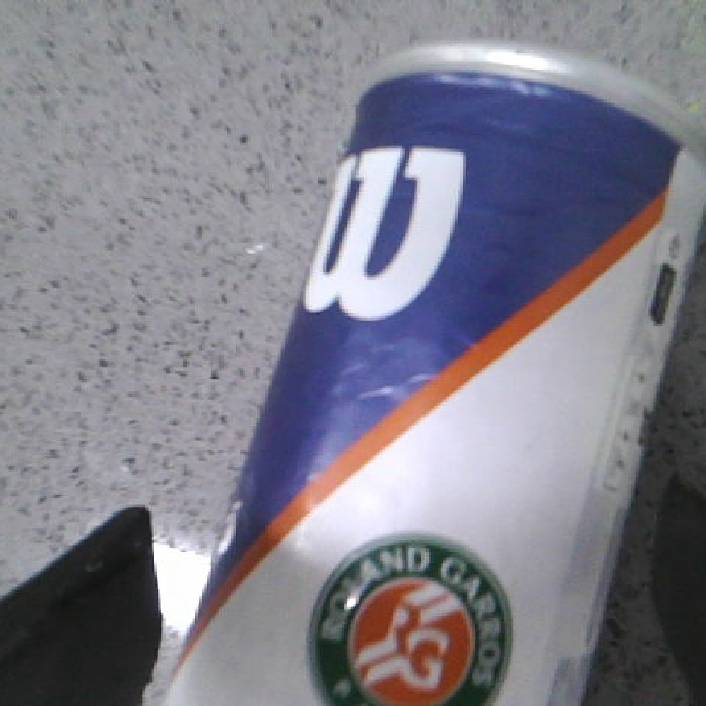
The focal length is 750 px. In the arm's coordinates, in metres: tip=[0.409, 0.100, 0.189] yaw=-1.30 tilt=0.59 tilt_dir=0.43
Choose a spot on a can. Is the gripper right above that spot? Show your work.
Can: pixel (408, 578)
Going straight down, the gripper lands at: (411, 553)
Error right in the image ≈ 0.000 m
Error up in the image ≈ -0.004 m
Image right, in the arm's axes = (cos(yaw), sin(yaw)) = (cos(-1.30), sin(-1.30)) = (0.267, -0.964)
Image up, in the arm's axes = (-sin(yaw), cos(yaw)) = (0.964, 0.267)
Move = error right · image right + error up · image up = 0.000 · (0.267, -0.964) + (-0.004) · (0.964, 0.267) = (-0.004, -0.001) m
New position = tip + move = (0.409, 0.100) + (-0.004, -0.001) = (0.405, 0.099) m
Distance to move = √((-0.004)² + (-0.001)²) = 0.004 m
Lined up (within 0.02 m)? 0.004 < 0.02, so yes
